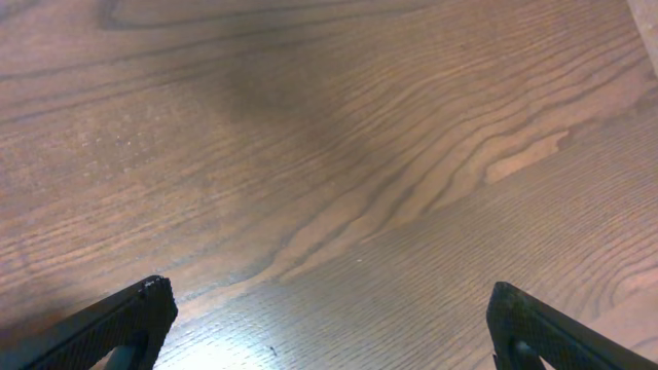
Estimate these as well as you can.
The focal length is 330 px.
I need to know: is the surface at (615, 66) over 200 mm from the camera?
Yes.
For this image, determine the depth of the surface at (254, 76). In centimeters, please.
About 29.6 cm.
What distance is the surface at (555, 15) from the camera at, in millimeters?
About 380 mm.
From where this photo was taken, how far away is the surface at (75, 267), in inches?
About 10.0 in.
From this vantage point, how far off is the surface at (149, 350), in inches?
About 3.4 in.
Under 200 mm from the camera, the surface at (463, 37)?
No.
